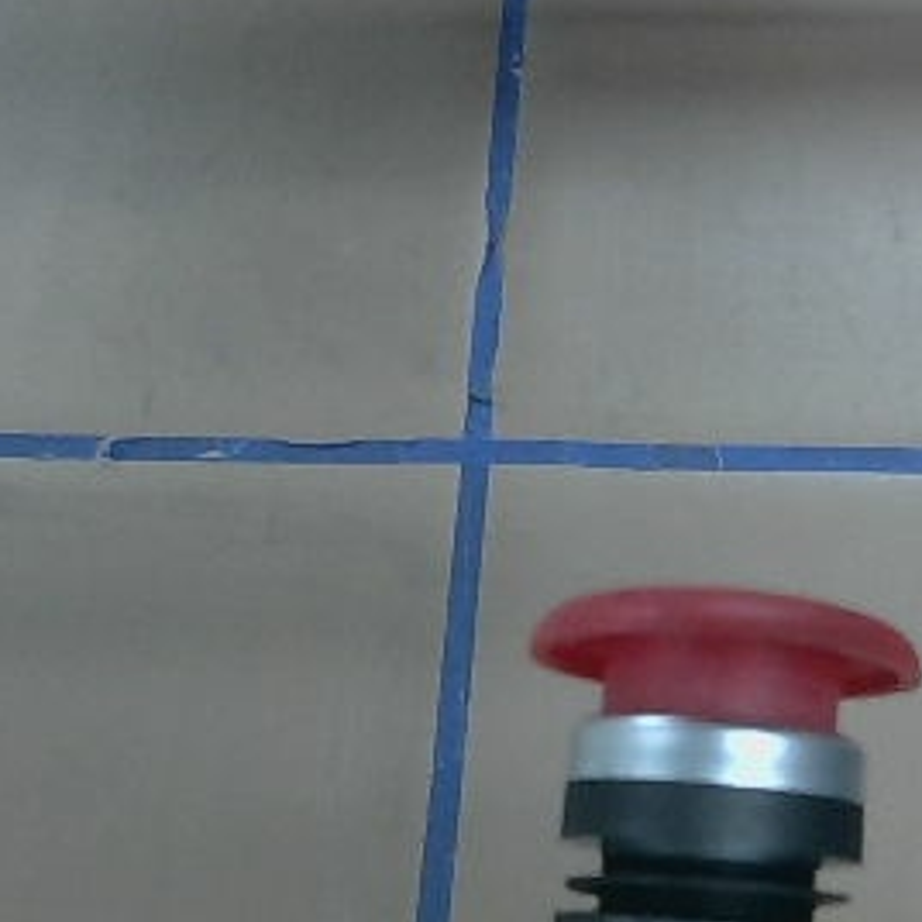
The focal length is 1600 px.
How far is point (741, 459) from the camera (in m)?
0.55
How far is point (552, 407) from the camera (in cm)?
56.5
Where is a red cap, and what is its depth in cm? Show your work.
Pixel: (700, 651)
Opposite edges: (534, 640), (921, 673)
Span in the image = √((921 − 534)² + (673 − 640)²) = 388 px
True span ≈ 3.6 cm
Distance = focal length × true span / span in the image = 1600 × 3.6 / 388 = 14.8 cm
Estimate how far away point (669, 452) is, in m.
0.55
